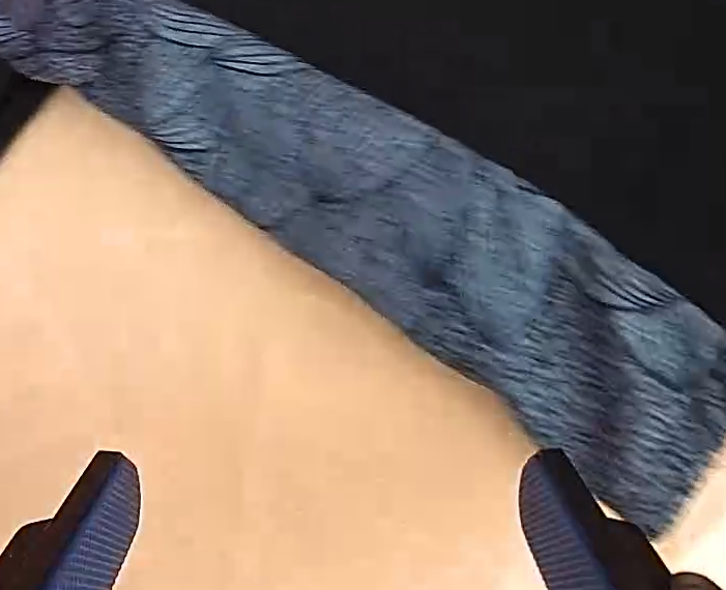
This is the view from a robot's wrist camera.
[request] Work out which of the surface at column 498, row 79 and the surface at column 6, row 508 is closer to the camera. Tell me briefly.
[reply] Looks like the surface at column 498, row 79.
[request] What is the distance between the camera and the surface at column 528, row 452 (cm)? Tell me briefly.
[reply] Depth: 16.4 centimeters.
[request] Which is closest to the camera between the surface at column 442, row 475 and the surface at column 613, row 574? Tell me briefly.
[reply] The surface at column 613, row 574 is closer.
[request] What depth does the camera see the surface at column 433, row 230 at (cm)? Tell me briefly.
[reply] 16.3 centimeters from the camera.
